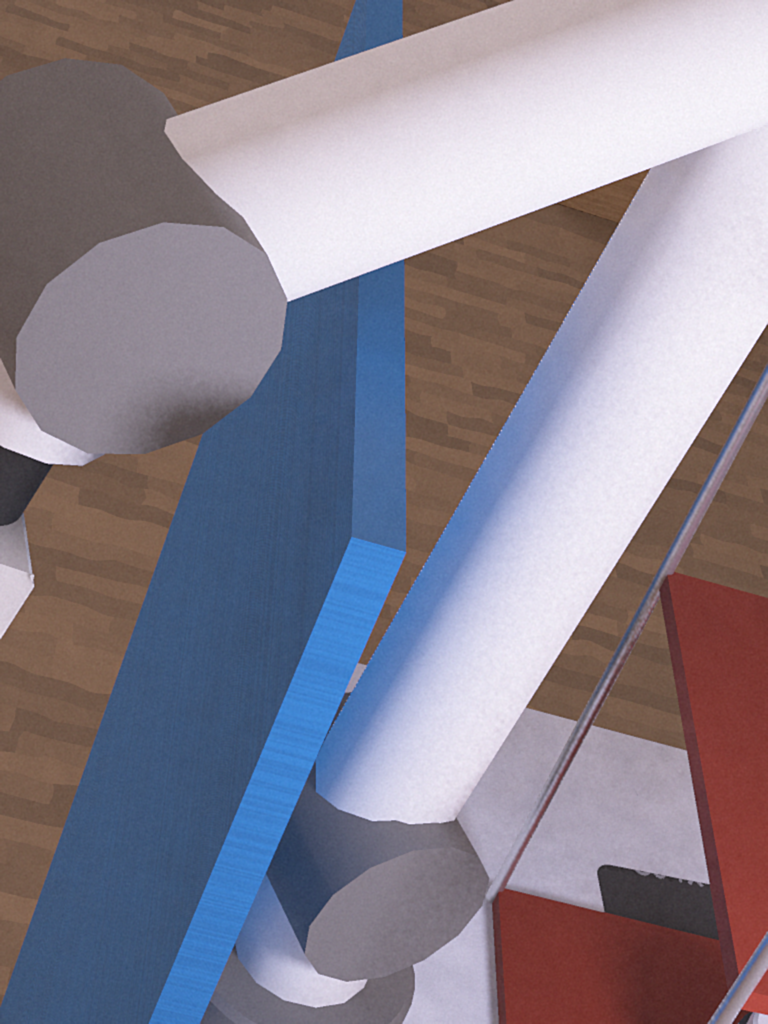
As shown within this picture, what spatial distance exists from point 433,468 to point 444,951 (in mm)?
1848

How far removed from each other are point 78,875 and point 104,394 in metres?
0.647

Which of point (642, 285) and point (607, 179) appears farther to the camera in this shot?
point (642, 285)

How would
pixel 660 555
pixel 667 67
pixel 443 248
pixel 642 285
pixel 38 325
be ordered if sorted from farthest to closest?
pixel 443 248 → pixel 660 555 → pixel 642 285 → pixel 667 67 → pixel 38 325

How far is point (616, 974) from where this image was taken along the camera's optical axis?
1.264 m

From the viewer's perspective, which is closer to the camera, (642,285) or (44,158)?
(44,158)

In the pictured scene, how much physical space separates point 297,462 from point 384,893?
0.262 m

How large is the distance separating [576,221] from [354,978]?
2.907 metres

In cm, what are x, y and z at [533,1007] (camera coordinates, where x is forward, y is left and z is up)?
(122.0, -8.6, -28.5)

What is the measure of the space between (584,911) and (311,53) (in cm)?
300.4

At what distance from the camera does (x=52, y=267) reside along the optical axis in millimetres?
719

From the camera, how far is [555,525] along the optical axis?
3.155 ft

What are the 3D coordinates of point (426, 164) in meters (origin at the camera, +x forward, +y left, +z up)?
(0.780, -0.016, 0.128)

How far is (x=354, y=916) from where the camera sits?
3.481 ft

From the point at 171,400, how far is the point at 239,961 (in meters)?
0.464

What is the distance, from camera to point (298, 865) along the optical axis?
3.495ft

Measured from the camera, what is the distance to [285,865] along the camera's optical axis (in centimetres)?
107.3

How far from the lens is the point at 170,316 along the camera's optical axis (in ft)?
2.454

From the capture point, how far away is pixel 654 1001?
1257mm

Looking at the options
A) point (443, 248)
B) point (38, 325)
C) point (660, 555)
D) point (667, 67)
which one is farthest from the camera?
point (443, 248)

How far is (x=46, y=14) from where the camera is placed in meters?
3.819

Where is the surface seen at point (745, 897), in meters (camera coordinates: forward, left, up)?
(0.957, -0.163, -0.174)

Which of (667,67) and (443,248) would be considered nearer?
(667,67)
